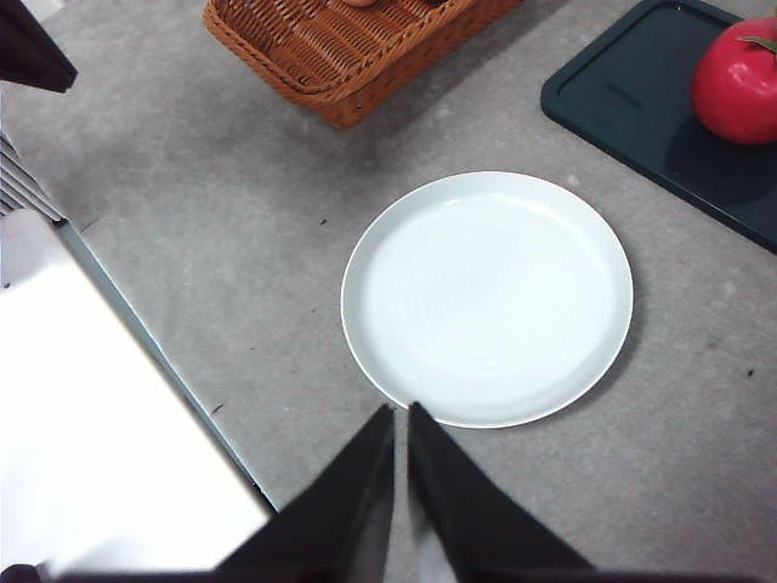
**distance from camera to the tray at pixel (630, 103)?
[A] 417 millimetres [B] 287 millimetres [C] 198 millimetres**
A

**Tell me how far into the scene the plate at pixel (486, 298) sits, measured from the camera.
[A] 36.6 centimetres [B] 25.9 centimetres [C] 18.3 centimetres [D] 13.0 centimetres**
A

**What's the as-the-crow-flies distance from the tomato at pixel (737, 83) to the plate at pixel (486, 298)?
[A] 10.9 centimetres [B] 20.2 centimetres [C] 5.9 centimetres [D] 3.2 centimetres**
B

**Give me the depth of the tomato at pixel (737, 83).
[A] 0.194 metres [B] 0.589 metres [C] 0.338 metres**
C

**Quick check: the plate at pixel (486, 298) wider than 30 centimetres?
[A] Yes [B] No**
B

